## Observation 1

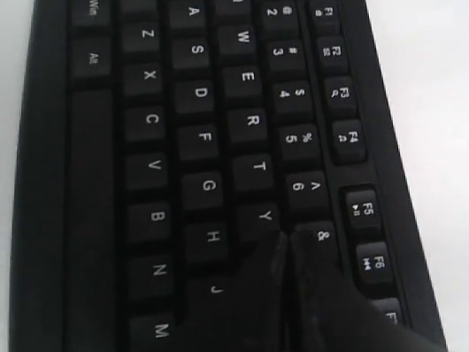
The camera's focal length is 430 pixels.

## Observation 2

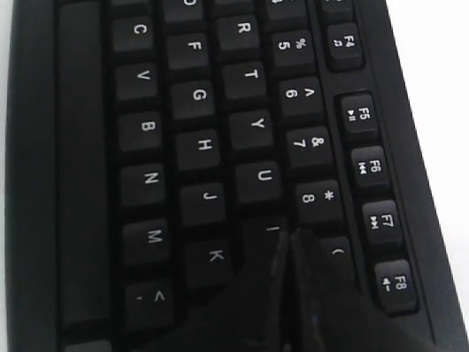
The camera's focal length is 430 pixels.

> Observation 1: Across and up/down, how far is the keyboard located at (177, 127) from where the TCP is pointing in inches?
Left by 1.6 inches, then up by 1.1 inches
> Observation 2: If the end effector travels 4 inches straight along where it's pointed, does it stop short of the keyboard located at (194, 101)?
No
